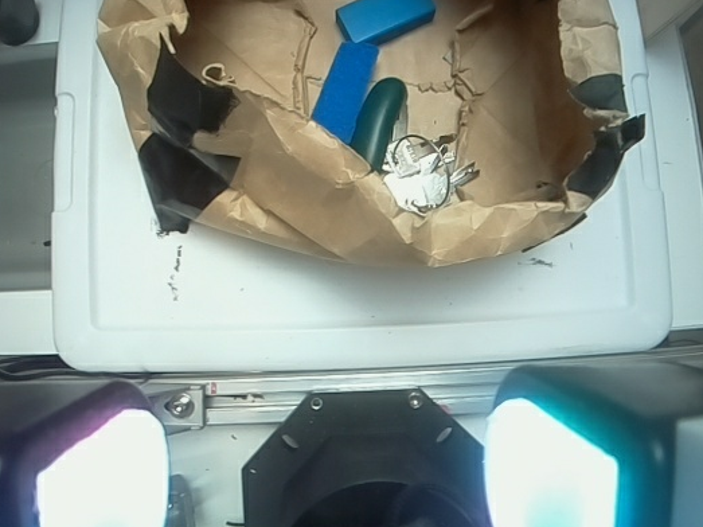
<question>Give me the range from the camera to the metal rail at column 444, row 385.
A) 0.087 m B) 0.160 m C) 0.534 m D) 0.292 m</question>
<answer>D)</answer>
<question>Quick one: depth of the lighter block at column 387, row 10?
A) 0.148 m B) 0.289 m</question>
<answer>B)</answer>
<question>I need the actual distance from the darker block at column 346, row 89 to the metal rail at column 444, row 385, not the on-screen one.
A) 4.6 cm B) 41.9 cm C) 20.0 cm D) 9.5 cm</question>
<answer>C)</answer>
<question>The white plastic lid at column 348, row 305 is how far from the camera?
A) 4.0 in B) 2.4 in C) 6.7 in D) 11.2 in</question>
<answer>D)</answer>
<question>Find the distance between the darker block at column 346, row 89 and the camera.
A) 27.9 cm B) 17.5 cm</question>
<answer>A)</answer>
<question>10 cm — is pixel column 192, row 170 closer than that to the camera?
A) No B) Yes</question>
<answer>A)</answer>
